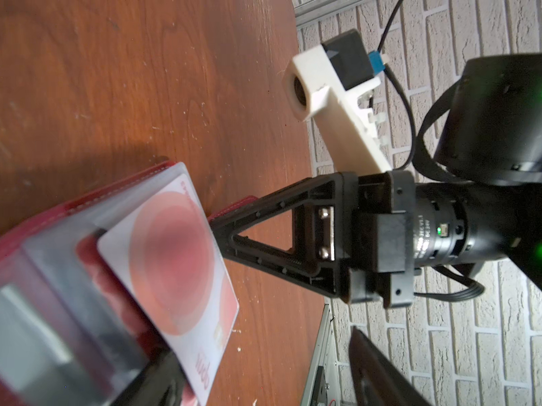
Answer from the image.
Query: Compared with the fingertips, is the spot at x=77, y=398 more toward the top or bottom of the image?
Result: bottom
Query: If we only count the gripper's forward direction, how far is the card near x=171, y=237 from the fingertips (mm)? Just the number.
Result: 17
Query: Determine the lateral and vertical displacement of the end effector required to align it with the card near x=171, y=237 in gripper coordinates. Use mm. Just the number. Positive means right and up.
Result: -38, 37
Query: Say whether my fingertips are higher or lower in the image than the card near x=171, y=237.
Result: lower
